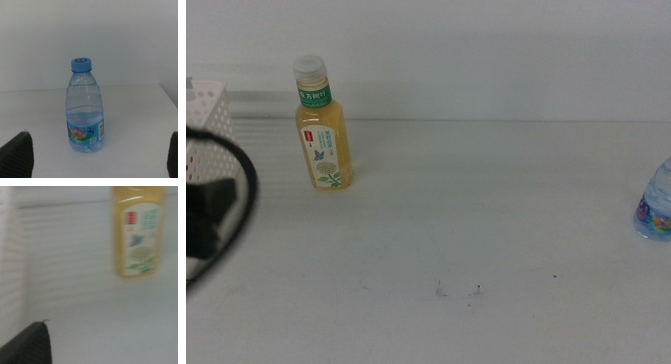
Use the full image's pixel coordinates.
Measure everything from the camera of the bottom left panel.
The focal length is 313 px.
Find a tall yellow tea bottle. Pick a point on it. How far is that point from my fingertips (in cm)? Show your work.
Where the fingertips would meet: at (146, 343), depth: about 11.9 cm
Tall yellow tea bottle: at (137, 219), depth: about 36.1 cm
Forward = object depth - fingertip depth = 36.1 - 11.9 = 24.2 cm
Right of the fingertips: about -0.3 cm
Down from the fingertips: about -8.0 cm
Straight-line distance = sqrt(forward^2 + right^2 + down^2) = sqrt(24.2^2 + (-0.3)^2 + (-8.0)^2) = 25.5 cm
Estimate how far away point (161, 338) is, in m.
0.371
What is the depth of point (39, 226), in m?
0.514
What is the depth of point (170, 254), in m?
0.469
